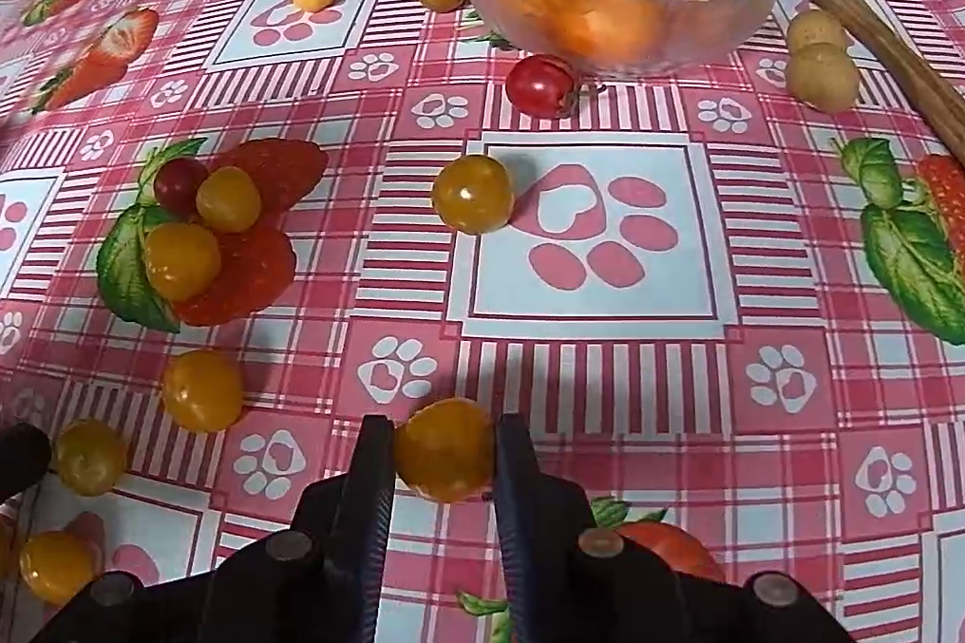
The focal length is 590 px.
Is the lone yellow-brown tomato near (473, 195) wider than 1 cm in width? Yes.
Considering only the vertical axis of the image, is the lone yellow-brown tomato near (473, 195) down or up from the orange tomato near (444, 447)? Up.
